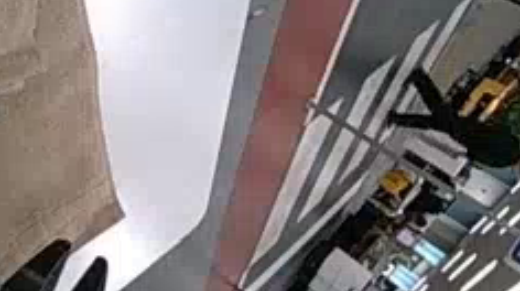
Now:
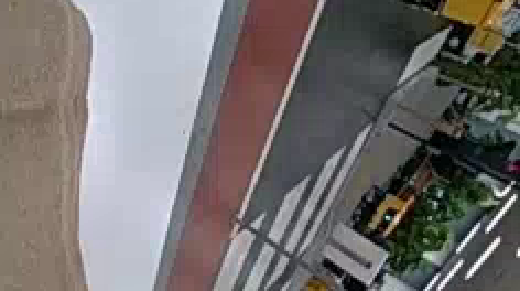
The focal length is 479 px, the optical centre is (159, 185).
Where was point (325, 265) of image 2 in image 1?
[405, 157]
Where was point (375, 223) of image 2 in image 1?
[467, 110]
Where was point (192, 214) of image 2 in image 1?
[264, 98]
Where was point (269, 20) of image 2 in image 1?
out of view
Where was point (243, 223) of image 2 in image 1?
[319, 108]
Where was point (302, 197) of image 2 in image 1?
[386, 79]
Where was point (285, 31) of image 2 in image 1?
out of view
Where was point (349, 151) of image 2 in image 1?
[443, 26]
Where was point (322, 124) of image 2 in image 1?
out of view
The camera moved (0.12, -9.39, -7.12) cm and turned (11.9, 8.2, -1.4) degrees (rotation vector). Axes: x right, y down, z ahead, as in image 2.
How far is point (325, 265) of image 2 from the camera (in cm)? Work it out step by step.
In image 1: (405, 157)
Lens distortion: small
With the camera's turn undone = (405, 157) rotated by (-11.9, -8.2, 1.4) degrees = (325, 261)
Disparity in y = 261 − 265 = -4 px, too small to triangulate
Estimated depth ≈ 782.7 cm
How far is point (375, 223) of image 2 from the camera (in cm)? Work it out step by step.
In image 1: (467, 110)
Lens distortion: small
With the camera's turn undone = (467, 110) rotated by (-11.9, -8.2, 1.4) degrees = (376, 218)
Disparity in y = 218 − 223 = -5 px, too small to triangulate
Estimated depth ≈ 832.0 cm
